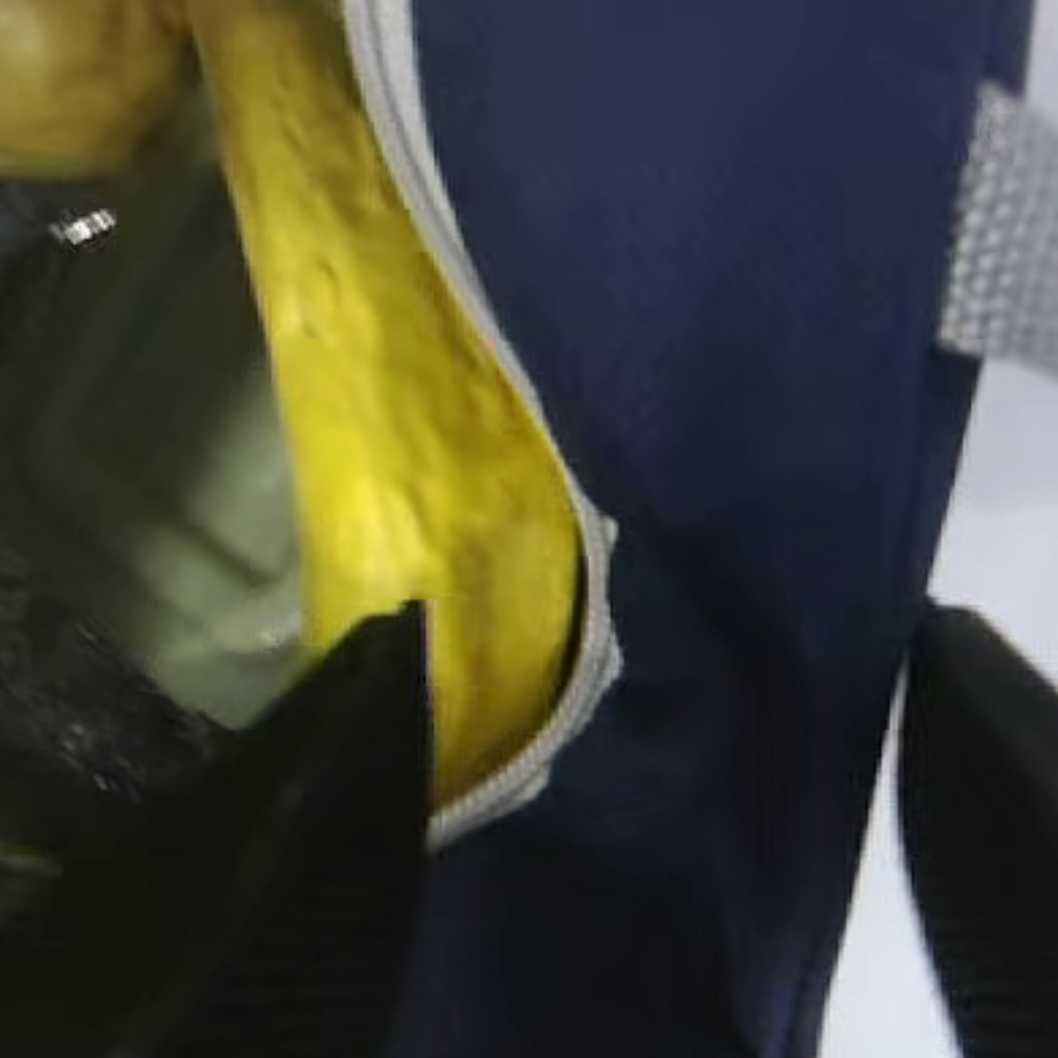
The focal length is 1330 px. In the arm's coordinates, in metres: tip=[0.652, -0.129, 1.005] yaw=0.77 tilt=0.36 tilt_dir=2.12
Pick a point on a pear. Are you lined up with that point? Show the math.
Pear: pixel (33, 9)
Spot straight below the gripper: (577, 467)
Offset right in the picture ≈ -0.090 m
Offset up in the picture ≈ 0.084 m
Picture right, in the arm's axes = (cos(yaw), sin(yaw)) = (cos(0.77), sin(0.77)) = (0.718, 0.696)
Picture up, in the arm's axes = (-sin(yaw), cos(yaw)) = (-0.696, 0.718)
Move = offset right × picture right + offset up × picture up = -0.090 × (0.718, 0.696) + 0.084 × (-0.696, 0.718) = (-0.123, -0.002) m
Target = tip + move = (0.652, -0.129) + (-0.123, -0.002) = (0.529, -0.131) m
Distance to move = √((-0.123)² + (-0.002)²) = 0.123 m
Lined up (within 0.02 m)? 0.123 ≥ 0.02, so no
